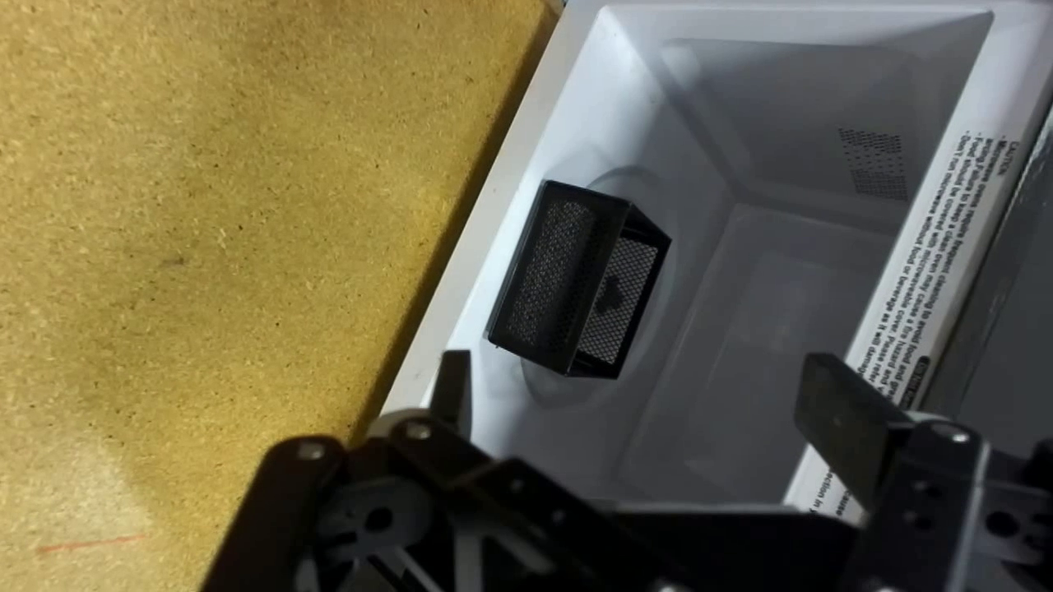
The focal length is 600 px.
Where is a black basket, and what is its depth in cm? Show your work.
Pixel: (590, 253)
Endpoints: (546, 367), (612, 197)
Span in the image = sqrt((612 - 546)^2 + (367 - 197)^2) = 182 px
True span: about 11.3 cm
Depth = focal length * true span / span in the image = 600 * 11.3 / 182 = 37.3 cm
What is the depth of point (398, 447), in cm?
11.0
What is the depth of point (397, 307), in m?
0.41
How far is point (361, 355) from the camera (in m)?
0.40
